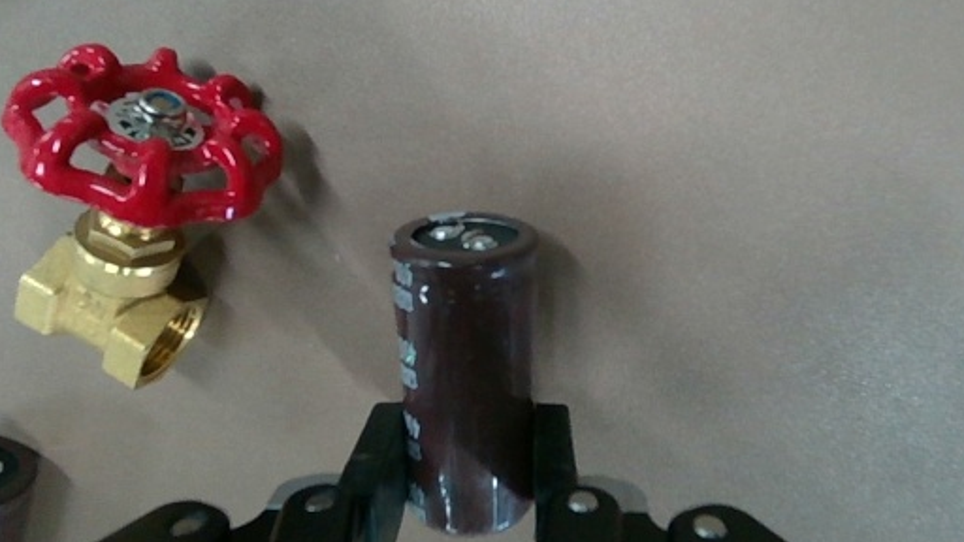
The displacement taking the small brass valve at [113, 283] to the red-handled valve at [162, 127], expressed in the camera's left/right, up/down and forward/back, is 0.018 metres right, 0.033 metres up and 0.015 metres back.
Vertical direction in the photo, the capacitor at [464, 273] to the red-handled valve at [162, 127]: up.
The horizontal direction the red-handled valve at [162, 127] must move in the image to reach the capacitor is right.
